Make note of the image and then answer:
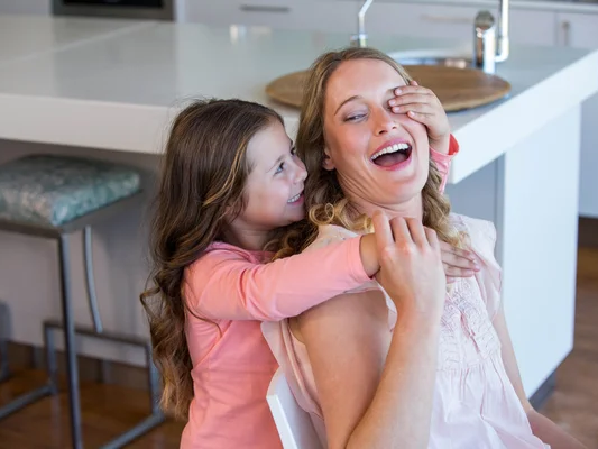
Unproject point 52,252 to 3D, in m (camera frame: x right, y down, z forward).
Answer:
(-0.64, 0.07, 2.89)

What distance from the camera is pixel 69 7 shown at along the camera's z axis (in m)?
4.76

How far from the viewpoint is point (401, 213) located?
4.73 feet

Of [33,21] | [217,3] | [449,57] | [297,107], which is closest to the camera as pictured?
[297,107]

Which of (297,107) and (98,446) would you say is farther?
(98,446)

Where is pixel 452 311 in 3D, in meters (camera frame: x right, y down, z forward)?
(0.20, 0.11, 1.44)

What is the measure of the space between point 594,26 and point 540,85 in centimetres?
160

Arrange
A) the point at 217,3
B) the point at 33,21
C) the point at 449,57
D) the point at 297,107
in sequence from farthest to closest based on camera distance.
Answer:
the point at 217,3, the point at 33,21, the point at 449,57, the point at 297,107

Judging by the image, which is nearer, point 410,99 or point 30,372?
point 410,99

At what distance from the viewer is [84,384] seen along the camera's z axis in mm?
2989

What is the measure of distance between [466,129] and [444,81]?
31 centimetres

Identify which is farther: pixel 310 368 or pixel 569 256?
pixel 569 256

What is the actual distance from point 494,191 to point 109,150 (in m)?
0.95

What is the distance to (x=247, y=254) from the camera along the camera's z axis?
1.45 meters

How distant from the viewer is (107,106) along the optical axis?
222cm

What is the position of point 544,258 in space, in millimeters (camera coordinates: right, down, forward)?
(571, 80, 2579)

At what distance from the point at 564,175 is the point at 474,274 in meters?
1.27

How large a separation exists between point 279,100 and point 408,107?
79 centimetres

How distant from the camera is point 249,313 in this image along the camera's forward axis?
134 cm

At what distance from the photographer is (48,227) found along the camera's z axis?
7.75ft

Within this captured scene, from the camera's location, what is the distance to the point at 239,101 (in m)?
1.44

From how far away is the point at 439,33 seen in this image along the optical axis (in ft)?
13.4

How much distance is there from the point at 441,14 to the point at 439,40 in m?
1.32
